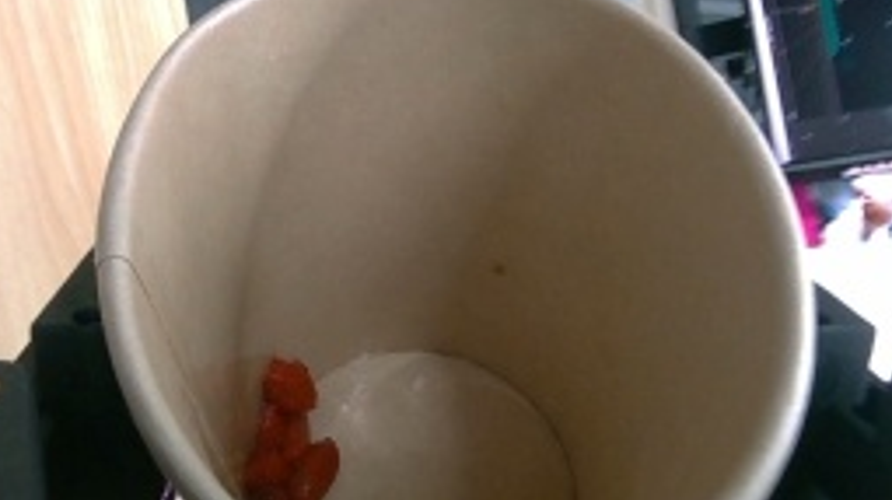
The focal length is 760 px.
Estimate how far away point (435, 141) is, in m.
0.116
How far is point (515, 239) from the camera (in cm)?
12.6
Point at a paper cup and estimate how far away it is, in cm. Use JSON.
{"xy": [449, 201], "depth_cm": 12.6}
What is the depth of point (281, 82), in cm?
9.5
